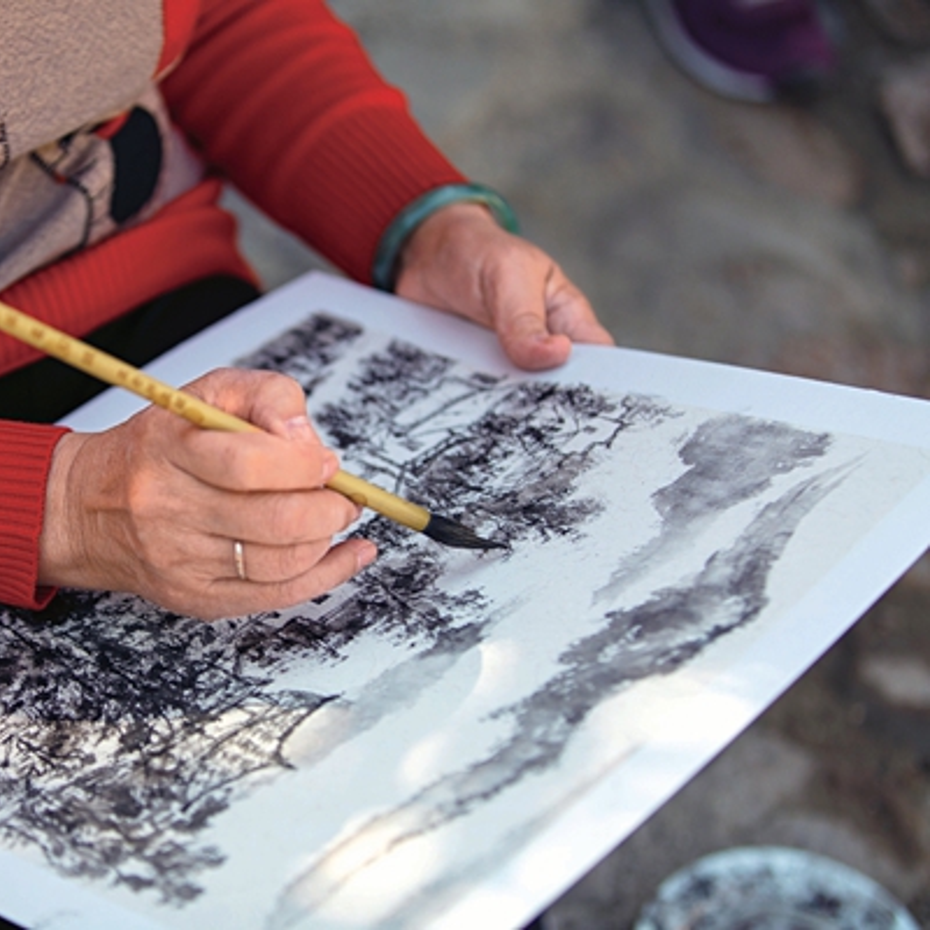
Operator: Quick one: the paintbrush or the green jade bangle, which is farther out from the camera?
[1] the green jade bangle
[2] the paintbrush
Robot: [1]
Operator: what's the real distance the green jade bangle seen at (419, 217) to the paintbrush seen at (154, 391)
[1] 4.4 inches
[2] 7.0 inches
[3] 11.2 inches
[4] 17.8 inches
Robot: [3]
